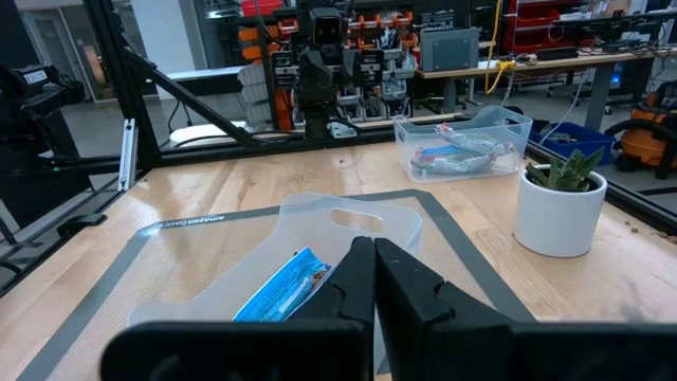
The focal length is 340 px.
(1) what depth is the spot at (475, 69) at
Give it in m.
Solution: 2.38 m
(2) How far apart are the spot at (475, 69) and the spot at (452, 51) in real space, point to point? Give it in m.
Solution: 0.21 m
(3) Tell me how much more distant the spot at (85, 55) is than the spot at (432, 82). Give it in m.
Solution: 1.41 m
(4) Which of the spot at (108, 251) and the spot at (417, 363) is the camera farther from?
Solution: The spot at (108, 251)
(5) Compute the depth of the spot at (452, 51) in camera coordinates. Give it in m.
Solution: 2.41 m
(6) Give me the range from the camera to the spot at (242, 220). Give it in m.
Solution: 0.48 m
